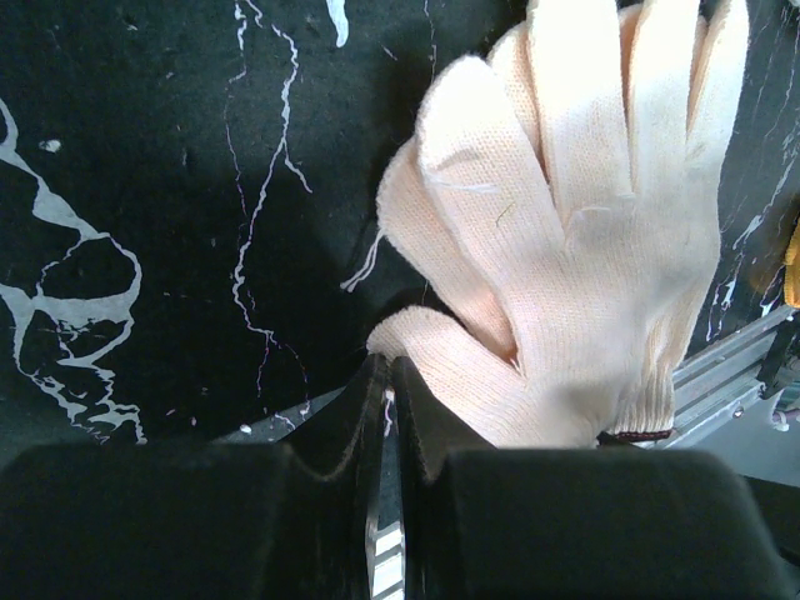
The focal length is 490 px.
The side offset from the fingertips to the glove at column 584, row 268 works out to 6 cm right.
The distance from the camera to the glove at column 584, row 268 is 15 cm.
